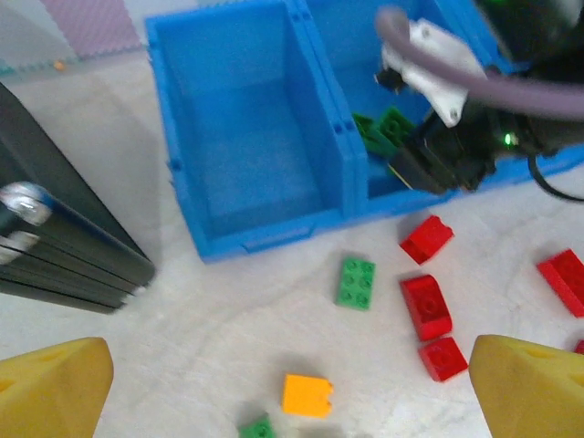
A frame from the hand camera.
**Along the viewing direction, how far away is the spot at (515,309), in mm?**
373

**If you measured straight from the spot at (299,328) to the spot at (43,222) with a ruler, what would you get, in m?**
0.249

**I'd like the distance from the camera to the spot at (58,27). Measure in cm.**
44.7

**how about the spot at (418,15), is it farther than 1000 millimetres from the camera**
No.

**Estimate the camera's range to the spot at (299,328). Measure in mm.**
362

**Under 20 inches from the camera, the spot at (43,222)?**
Yes.

